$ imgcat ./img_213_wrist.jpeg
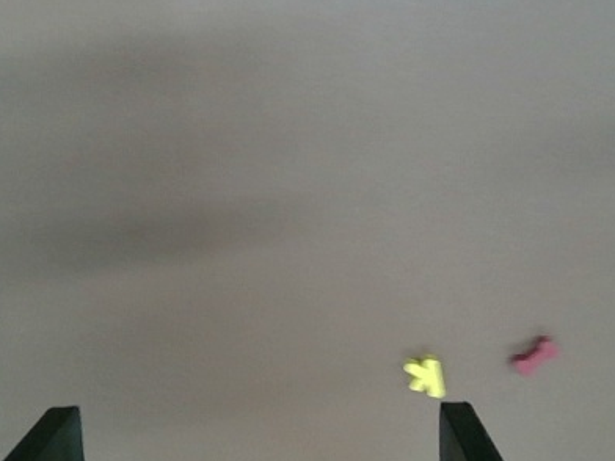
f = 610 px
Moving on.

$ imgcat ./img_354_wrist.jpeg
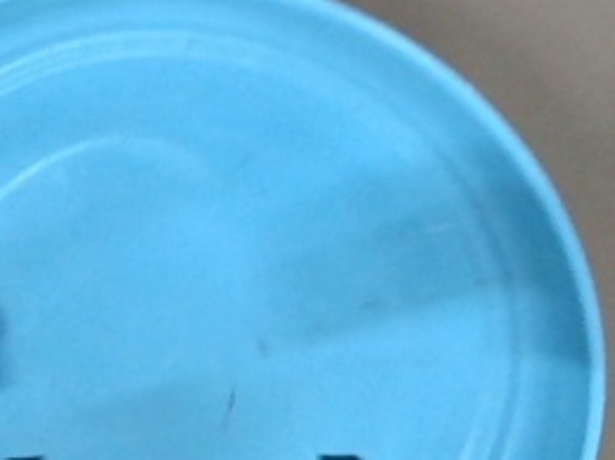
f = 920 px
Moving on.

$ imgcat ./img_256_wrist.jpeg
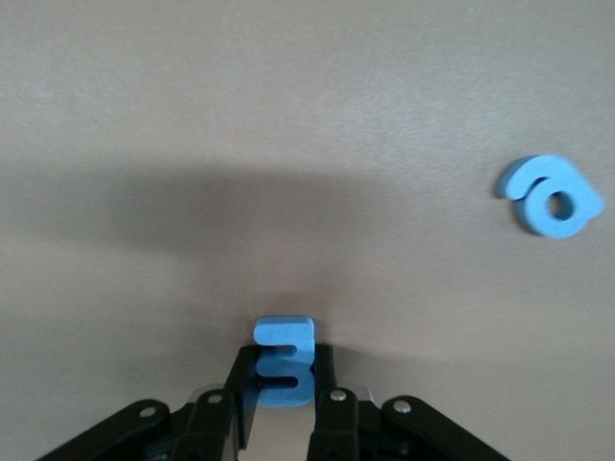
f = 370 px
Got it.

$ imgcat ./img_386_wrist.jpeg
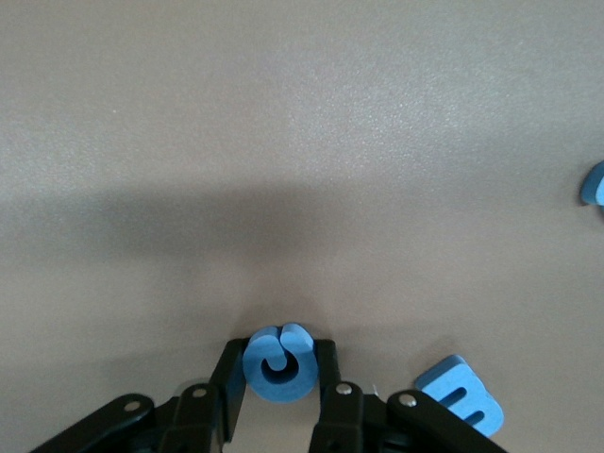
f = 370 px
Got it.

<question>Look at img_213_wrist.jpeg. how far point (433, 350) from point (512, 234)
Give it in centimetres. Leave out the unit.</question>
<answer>10.3</answer>
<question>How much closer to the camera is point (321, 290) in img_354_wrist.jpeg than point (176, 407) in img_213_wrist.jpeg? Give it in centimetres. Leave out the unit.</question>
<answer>23.0</answer>
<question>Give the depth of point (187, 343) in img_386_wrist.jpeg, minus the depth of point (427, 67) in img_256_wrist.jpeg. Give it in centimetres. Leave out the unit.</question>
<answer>2.1</answer>
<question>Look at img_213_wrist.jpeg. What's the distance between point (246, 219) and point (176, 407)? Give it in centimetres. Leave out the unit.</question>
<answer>15.6</answer>
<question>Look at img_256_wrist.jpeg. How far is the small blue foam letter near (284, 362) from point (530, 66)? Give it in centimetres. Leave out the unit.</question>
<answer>14.2</answer>
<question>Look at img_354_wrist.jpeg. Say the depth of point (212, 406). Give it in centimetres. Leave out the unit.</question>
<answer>23.1</answer>
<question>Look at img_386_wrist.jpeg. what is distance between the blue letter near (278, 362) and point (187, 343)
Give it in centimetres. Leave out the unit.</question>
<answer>4.2</answer>
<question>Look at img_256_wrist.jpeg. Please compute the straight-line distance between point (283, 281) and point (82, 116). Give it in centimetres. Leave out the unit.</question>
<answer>10.2</answer>
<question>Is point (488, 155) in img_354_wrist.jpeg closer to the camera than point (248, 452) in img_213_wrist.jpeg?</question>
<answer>Yep</answer>
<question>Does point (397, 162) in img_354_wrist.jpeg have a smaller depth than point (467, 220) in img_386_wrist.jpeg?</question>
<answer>Nope</answer>
